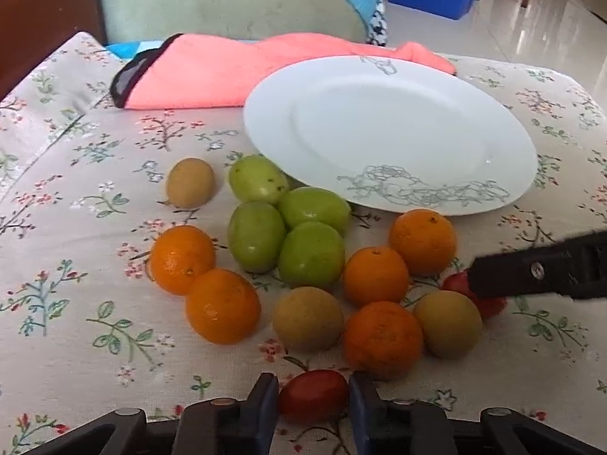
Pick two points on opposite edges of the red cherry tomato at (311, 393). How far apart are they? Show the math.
True span ≈ 2.0 cm
Edge pixels: (306, 371), (319, 422)
Span in pixels = √((319 - 306)² + (422 - 371)²) = 53 px
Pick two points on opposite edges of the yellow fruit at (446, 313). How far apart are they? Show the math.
True span ≈ 3.0 cm
Edge pixels: (438, 290), (462, 356)
Span in pixels = √((462 - 438)² + (356 - 290)²) = 70 px
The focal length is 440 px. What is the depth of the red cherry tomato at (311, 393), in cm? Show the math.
Depth = focal length · true span / span in pixels = 440 · 2.0 / 53 = 16.6 cm
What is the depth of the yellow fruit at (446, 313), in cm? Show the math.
Depth = focal length · true span / span in pixels = 440 · 3.0 / 70 = 18.9 cm
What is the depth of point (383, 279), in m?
0.184
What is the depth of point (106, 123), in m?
0.304
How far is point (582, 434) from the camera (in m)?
0.163
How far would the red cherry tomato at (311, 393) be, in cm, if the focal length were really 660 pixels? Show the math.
Depth = focal length · true span / span in pixels = 660 · 2.0 / 53 = 24.9 cm
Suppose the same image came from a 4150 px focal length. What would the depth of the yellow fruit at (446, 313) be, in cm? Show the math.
Depth = focal length · true span / span in pixels = 4150 · 3.0 / 70 = 177.9 cm
